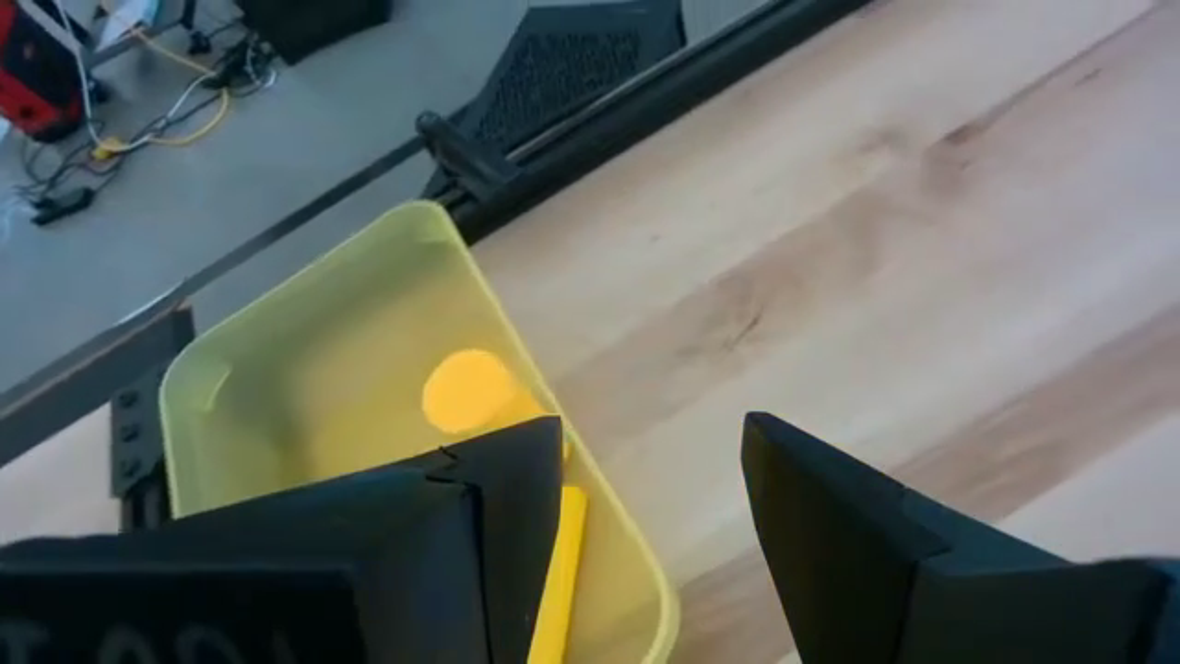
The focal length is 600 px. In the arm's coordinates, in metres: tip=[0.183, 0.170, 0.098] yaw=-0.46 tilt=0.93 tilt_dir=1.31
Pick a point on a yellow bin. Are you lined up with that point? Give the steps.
Yellow bin: at (297, 384)
Going straight down, the gripper lands at: (710, 564)
Gap right in the image ≈ -0.183 m
Gap up in the image ≈ 0.087 m
Image right, in the arm's axes = (cos(yaw), sin(yaw)) = (cos(-0.46), sin(-0.46)) = (0.896, -0.444)
Image up, in the arm's axes = (-sin(yaw), cos(yaw)) = (0.444, 0.896)
Move = gap right × image right + gap up × image up = -0.183 × (0.896, -0.444) + 0.087 × (0.444, 0.896) = (-0.125, 0.159) m
Target = tip + move = (0.183, 0.170) + (-0.125, 0.159) = (0.058, 0.329) m
Length of the move = √((-0.125)² + 0.159²) = 0.202 m
Lined up (within 0.02 m)? 0.202 ≥ 0.02, so no
